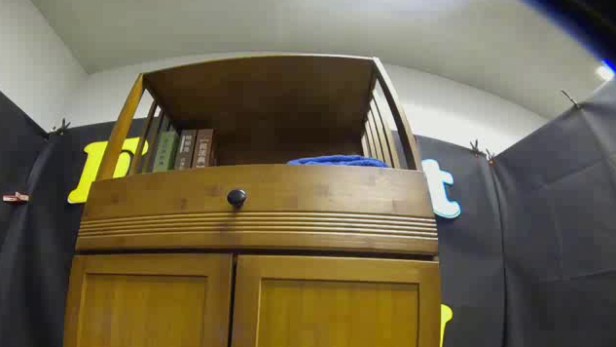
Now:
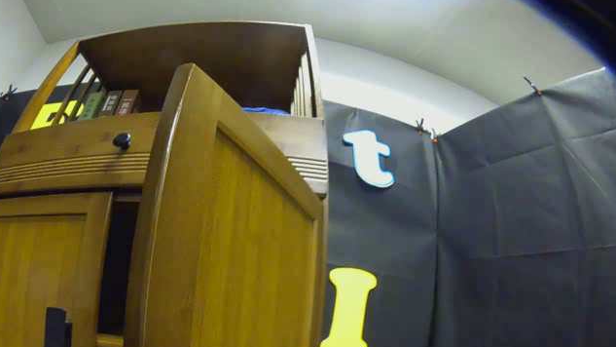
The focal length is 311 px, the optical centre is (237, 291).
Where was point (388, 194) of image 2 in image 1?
[457, 223]
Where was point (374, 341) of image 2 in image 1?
out of view
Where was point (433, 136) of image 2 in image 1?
[489, 158]
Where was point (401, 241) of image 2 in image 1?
[472, 270]
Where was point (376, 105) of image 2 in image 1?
[431, 129]
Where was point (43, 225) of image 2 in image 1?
[158, 286]
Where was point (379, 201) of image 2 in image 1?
[449, 231]
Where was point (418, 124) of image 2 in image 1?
[473, 146]
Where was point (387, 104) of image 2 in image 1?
[440, 126]
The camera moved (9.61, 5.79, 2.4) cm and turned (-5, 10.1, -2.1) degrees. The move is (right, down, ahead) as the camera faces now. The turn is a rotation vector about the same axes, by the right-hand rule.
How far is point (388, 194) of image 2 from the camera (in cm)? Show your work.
In image 1: (457, 223)
Lens distortion: too large to triangulate
Depth ≈ 99.3 cm
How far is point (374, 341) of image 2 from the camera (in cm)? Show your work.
In image 1: out of view, so can't triangulate
Depth ≈ 98.1 cm
